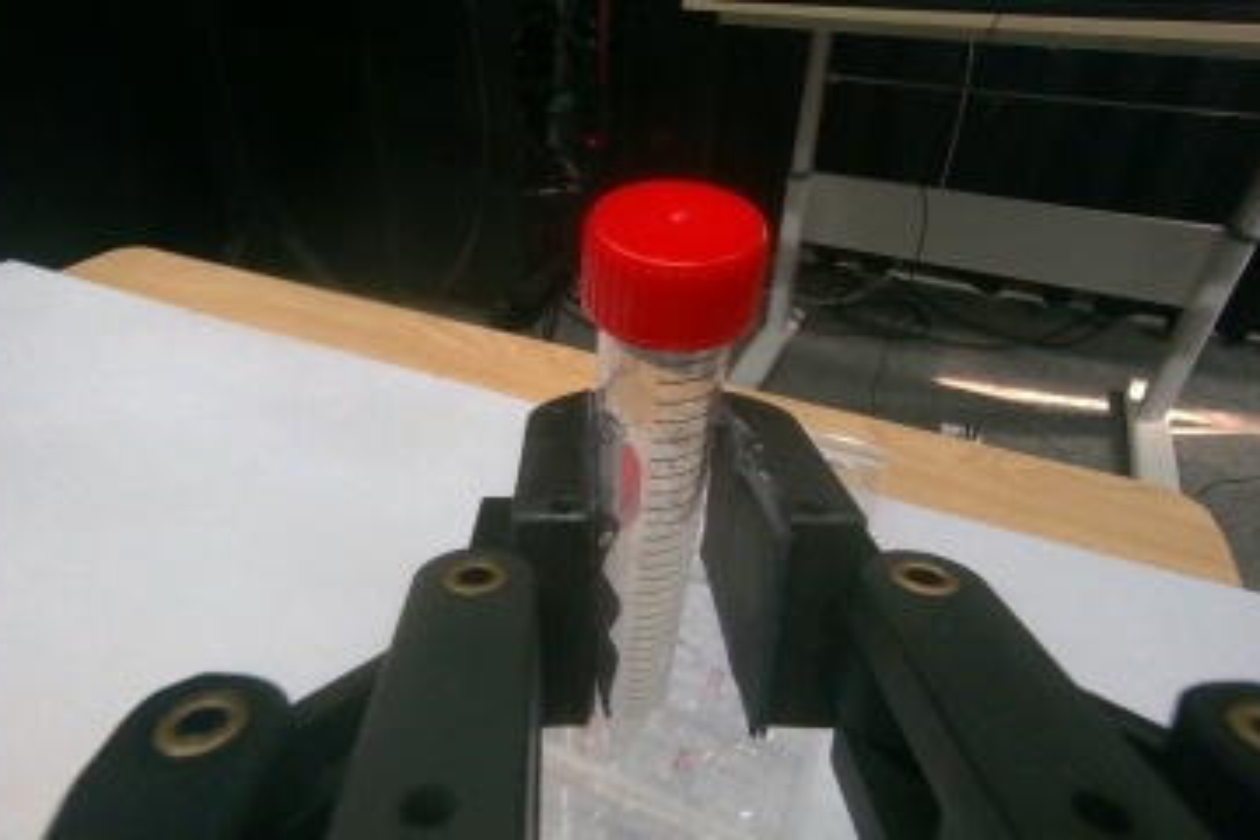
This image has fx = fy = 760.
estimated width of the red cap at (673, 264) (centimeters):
1.7
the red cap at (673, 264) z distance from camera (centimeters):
6.6
